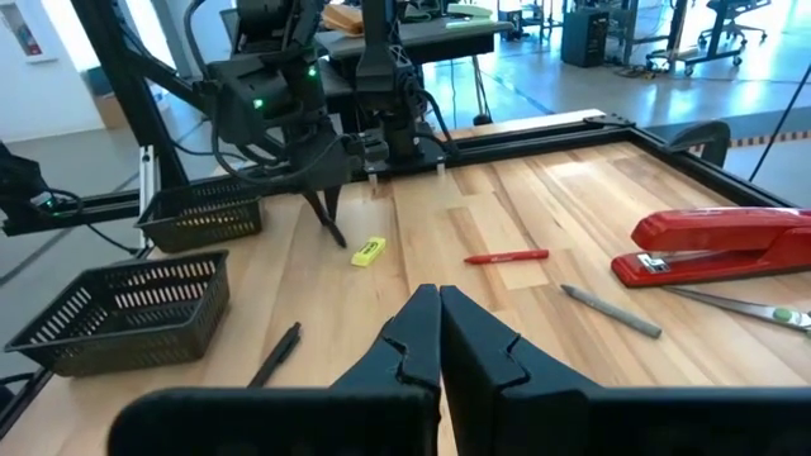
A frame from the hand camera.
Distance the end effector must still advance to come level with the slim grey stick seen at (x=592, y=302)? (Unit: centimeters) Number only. 21.9
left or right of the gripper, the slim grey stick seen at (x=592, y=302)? right
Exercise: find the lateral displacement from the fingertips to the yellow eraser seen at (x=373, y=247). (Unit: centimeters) left: 4.5
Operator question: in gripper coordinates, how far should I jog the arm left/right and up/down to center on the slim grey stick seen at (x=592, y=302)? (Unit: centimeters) right: 15.6; down: 13.0
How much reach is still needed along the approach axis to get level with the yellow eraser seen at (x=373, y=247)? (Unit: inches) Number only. 13.5
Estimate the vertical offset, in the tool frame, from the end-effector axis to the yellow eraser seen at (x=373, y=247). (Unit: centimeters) down: 13.2
